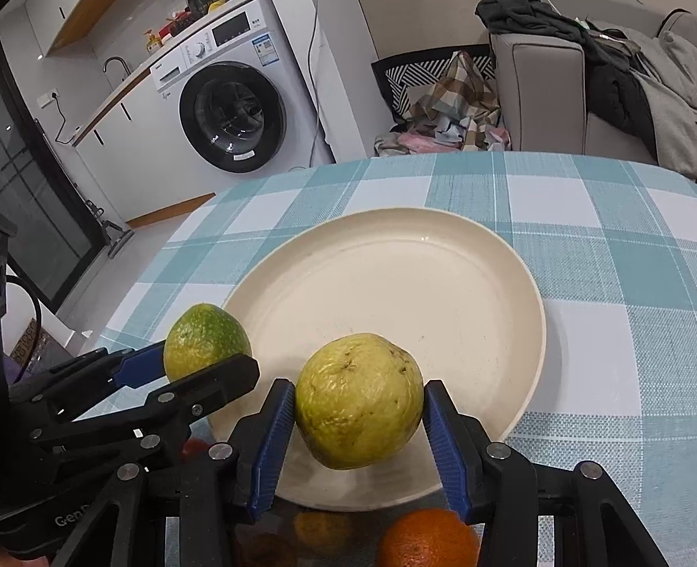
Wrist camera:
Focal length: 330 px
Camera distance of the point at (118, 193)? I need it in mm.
Close to 1763 mm.

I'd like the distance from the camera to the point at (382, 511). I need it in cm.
I'd say 12.1 cm.

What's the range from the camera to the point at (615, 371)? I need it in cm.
Around 12.4 cm.

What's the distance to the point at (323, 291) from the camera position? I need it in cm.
Approximately 22.5 cm.

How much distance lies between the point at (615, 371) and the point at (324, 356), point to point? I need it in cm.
~15.2 cm

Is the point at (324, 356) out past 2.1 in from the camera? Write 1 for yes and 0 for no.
1

